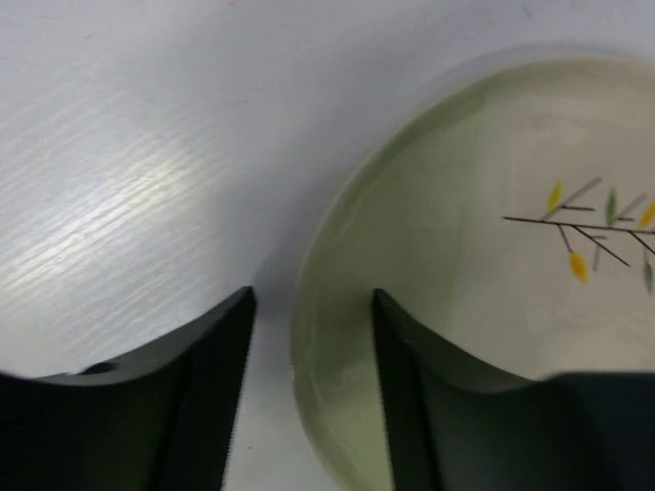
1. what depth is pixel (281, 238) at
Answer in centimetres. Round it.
14 cm
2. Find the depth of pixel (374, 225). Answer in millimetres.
147 mm
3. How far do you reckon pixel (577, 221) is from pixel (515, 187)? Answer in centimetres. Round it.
3 cm
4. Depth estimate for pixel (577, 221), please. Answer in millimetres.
156 mm
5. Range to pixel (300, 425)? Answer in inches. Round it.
6 in
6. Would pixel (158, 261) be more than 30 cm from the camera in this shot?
nope
